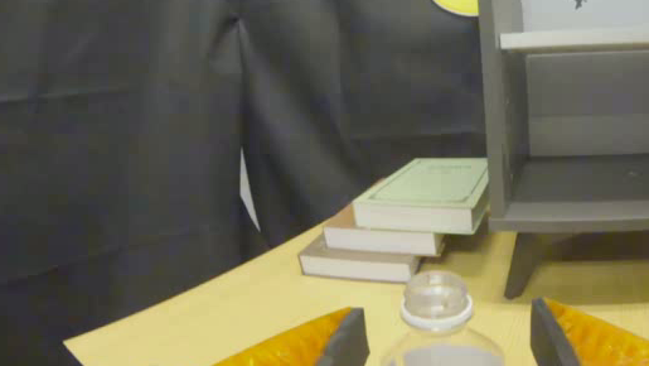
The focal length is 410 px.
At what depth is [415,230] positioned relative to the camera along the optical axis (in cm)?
57.5

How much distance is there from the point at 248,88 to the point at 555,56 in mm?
833

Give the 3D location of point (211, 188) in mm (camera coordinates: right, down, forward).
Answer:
(-308, 27, 1063)

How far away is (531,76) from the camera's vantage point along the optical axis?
1.848 ft

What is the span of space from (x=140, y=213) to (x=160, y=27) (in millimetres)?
502

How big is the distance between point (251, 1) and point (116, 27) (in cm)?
43.6

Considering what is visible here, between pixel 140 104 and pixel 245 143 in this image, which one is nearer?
pixel 140 104

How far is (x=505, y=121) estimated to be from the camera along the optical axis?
395 millimetres

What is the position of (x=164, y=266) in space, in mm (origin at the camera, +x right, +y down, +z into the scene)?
(-418, 252, 958)

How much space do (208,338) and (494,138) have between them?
17.85 inches

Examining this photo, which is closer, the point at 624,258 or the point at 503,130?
the point at 503,130

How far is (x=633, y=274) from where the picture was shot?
0.408 metres

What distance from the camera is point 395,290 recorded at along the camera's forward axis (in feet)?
1.801

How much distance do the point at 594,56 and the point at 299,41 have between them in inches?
29.77

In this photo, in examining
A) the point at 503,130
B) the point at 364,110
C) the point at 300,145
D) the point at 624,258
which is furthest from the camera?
the point at 300,145

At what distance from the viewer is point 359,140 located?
1032 mm

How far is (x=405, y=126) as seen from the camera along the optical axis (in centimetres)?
94.4

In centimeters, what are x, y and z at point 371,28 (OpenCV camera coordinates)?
(10.1, -42.6, 91.5)

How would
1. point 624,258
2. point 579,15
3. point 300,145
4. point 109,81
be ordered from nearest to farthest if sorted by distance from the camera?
1. point 624,258
2. point 579,15
3. point 109,81
4. point 300,145

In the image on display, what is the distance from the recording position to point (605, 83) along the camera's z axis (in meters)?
0.498

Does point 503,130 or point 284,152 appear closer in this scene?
point 503,130

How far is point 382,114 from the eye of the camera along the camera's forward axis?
965 millimetres

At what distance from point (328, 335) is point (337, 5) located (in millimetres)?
989
